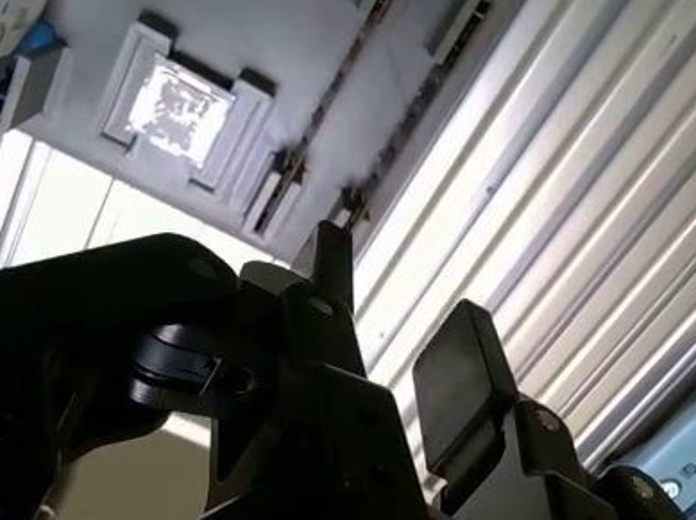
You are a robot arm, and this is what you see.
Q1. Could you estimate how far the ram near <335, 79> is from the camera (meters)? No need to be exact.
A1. 0.32 m

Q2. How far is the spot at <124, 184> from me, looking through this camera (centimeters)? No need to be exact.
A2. 35 cm

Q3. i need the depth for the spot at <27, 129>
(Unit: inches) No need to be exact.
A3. 13 in

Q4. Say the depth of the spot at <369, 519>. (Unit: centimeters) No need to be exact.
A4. 7 cm

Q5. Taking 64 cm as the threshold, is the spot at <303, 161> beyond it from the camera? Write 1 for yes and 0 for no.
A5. 0

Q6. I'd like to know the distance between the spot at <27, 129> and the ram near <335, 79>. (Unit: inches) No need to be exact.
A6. 6 in

